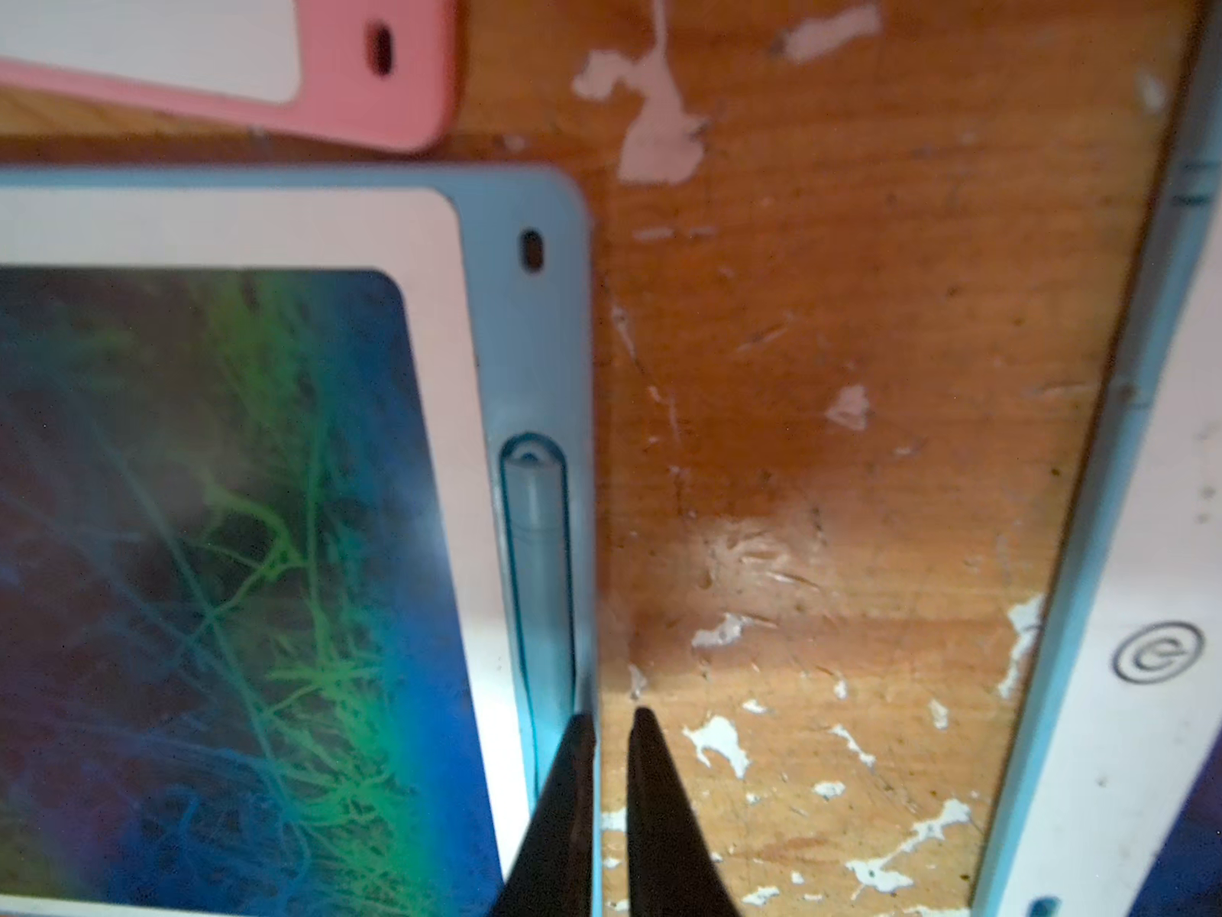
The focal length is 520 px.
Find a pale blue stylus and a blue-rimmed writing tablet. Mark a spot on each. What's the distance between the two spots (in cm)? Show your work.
Pale blue stylus: pixel (537, 540), depth: about 8.4 cm
Blue-rimmed writing tablet: pixel (175, 516), depth: about 8.6 cm
Difference across the image: about 6.1 cm
Depth difference = 8.6 - 8.4 = 0.2 cm
Straight-line distance = sqrt(difference across the image^2 + depth difference^2) = sqrt(6.1^2 + 0.2^2) = 6.1 cm
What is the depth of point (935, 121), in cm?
6.0
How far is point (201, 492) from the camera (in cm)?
8.3
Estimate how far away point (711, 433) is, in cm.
7.8
